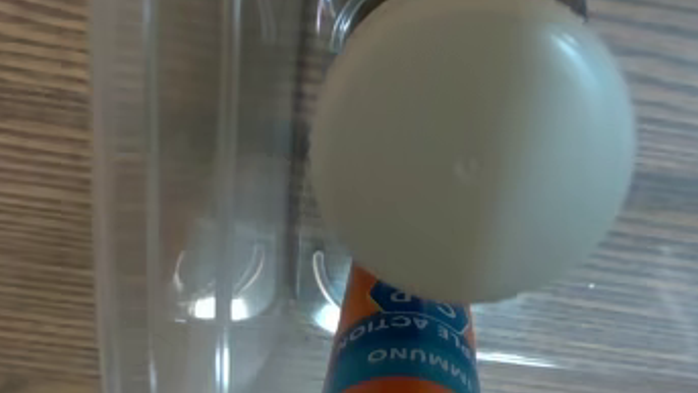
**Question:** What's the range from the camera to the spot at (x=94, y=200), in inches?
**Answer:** 7.3

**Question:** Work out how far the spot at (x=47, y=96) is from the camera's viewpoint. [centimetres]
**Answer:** 17.8

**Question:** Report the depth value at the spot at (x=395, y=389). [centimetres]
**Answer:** 9.0

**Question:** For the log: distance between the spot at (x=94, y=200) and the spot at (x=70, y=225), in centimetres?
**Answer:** 1.1

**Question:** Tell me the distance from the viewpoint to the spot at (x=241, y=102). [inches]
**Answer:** 6.9

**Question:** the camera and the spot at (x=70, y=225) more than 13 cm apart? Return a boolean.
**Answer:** true

